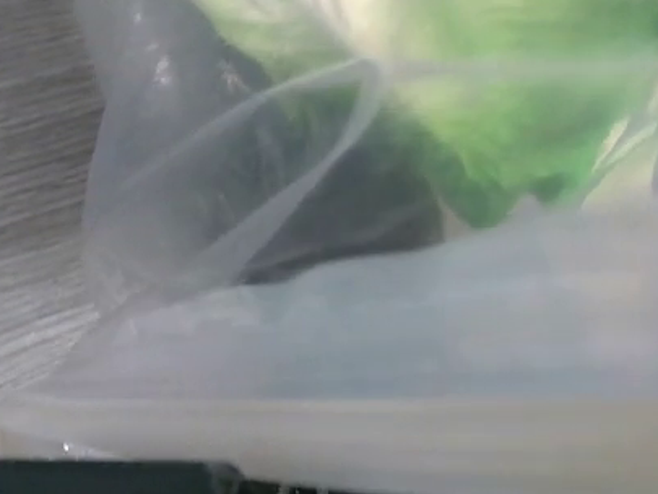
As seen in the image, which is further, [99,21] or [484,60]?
[484,60]

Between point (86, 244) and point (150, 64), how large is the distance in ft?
0.172

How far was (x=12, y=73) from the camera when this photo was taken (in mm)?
158

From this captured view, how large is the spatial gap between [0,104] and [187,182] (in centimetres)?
4.9

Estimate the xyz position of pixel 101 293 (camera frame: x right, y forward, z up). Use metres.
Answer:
(-0.065, 0.184, -0.013)

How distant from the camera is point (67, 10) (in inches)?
6.29

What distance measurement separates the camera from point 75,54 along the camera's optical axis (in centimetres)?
16.4

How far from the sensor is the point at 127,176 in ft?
0.572

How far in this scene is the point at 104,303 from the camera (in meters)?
0.185

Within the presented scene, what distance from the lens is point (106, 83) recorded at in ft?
0.556

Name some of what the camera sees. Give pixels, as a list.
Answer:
- zip strip (471, 429)

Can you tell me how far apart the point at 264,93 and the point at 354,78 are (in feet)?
0.085

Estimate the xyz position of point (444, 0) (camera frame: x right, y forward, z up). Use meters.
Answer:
(0.032, 0.180, 0.069)

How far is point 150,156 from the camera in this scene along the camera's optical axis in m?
0.174

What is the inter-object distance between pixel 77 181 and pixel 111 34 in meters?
0.039

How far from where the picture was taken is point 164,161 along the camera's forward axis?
0.569ft
